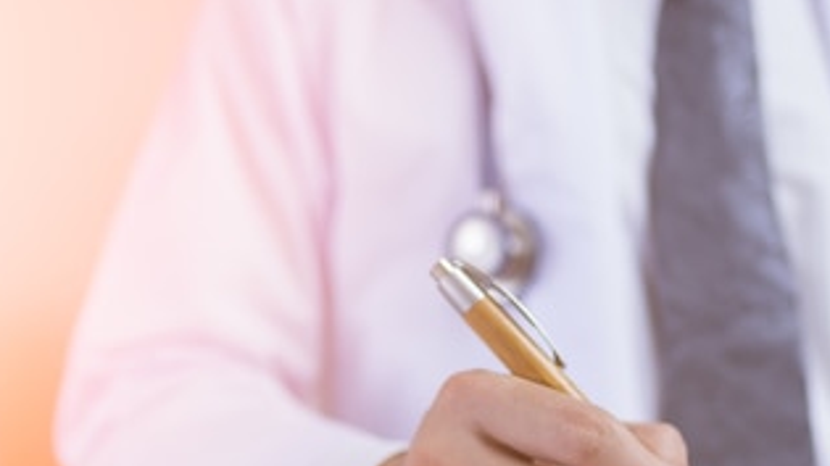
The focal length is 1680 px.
<question>From end to end, how long is the pen clip at (509, 309)?</question>
<answer>about 5.3 cm</answer>
<question>how wide the stethoscope chest piece is?</question>
<answer>about 3.9 cm</answer>
<question>Camera distance of the pen clip at (509, 309)?</question>
<answer>about 55.1 cm</answer>
<question>Let me know the depth of the stethoscope chest piece.</question>
<answer>about 71.2 cm</answer>
<question>What's the as-the-crow-flies distance from the pen clip at (509, 309) to the stethoscope chest piece at (496, 240)?</question>
<answer>about 16.7 cm</answer>
